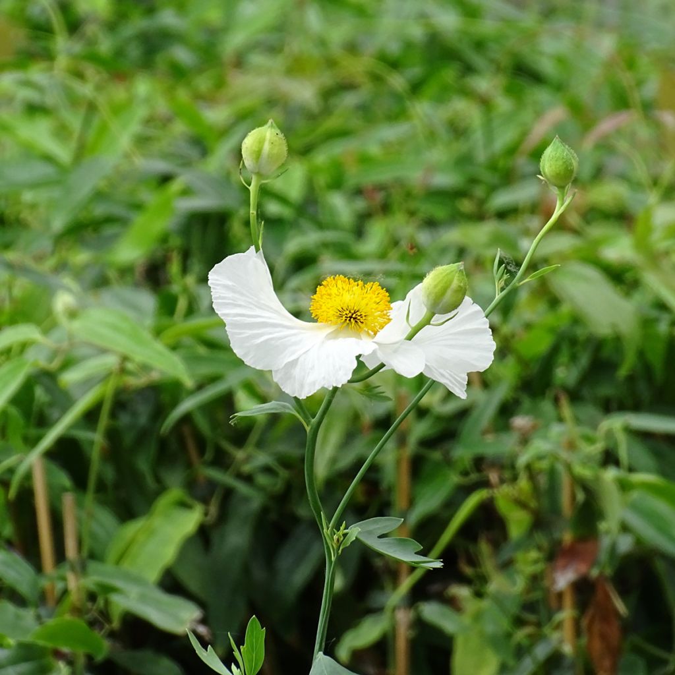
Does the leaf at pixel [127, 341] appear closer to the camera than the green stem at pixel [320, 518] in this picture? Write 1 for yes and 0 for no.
0
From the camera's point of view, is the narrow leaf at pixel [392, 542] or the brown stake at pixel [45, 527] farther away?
brown stake
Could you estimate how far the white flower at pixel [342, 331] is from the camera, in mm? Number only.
657
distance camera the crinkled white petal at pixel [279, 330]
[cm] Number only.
63.1
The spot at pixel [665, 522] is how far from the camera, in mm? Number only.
939
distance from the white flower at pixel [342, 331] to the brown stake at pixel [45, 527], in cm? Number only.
35.9
